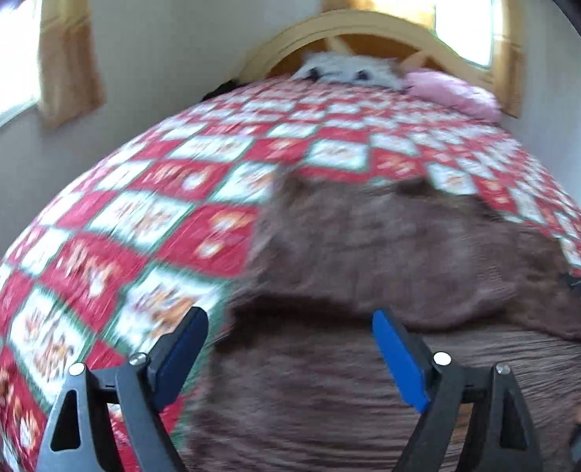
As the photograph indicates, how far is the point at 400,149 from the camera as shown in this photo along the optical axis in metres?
0.362

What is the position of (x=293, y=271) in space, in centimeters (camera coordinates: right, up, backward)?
(0.2, -2.5, -16.4)

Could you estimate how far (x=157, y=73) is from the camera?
115.3 centimetres

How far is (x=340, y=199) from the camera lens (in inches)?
9.57

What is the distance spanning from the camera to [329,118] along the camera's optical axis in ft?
1.649

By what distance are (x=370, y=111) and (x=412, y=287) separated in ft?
1.990

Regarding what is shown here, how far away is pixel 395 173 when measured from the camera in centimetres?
29.4

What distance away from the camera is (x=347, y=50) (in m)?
1.158

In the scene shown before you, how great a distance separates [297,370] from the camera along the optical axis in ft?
0.397

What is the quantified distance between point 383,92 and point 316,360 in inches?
45.39

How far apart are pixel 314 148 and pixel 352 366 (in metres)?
0.305

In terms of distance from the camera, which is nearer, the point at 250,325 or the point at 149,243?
the point at 250,325

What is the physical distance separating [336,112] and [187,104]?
4.964ft

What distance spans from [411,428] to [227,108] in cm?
76.3

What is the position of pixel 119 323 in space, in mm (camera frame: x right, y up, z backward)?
(-130, -65, -140)

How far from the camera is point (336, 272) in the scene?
172mm

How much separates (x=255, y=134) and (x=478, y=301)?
420 millimetres

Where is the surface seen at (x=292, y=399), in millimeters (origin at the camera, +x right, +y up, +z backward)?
(1, -88, -108)

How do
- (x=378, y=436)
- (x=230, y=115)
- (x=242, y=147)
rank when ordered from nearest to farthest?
(x=378, y=436)
(x=242, y=147)
(x=230, y=115)

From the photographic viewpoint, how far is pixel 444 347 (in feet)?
0.408

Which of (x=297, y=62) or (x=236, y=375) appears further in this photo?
(x=297, y=62)

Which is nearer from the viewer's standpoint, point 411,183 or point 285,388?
point 285,388

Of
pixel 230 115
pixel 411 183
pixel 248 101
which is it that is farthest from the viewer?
pixel 248 101
